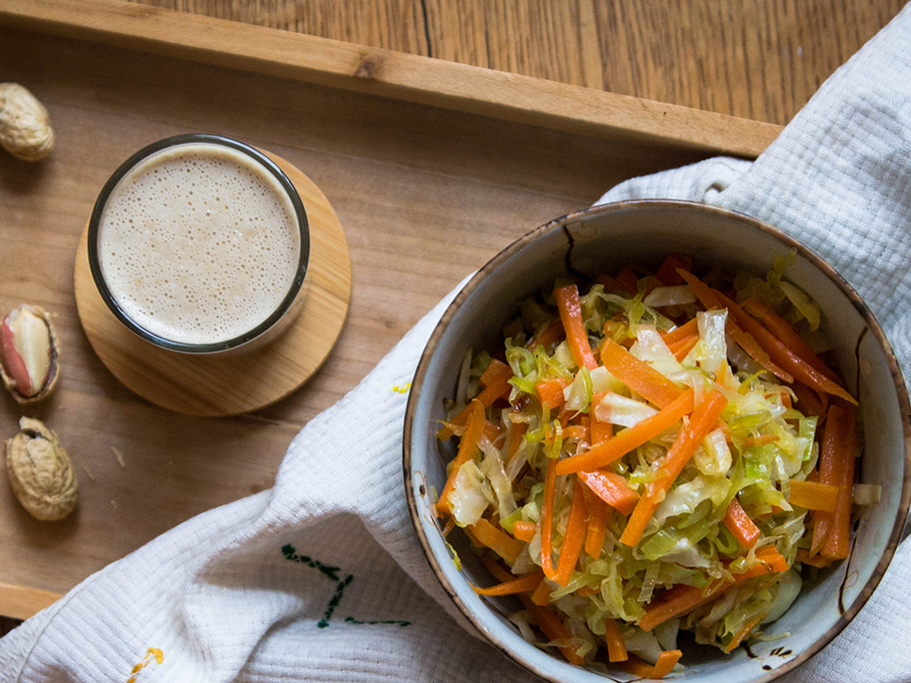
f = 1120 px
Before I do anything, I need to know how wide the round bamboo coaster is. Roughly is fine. roughly 3 inches
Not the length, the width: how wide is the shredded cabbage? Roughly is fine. roughly 4 inches
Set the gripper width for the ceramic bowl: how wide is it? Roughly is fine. roughly 5 inches
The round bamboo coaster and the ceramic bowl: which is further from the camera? the round bamboo coaster
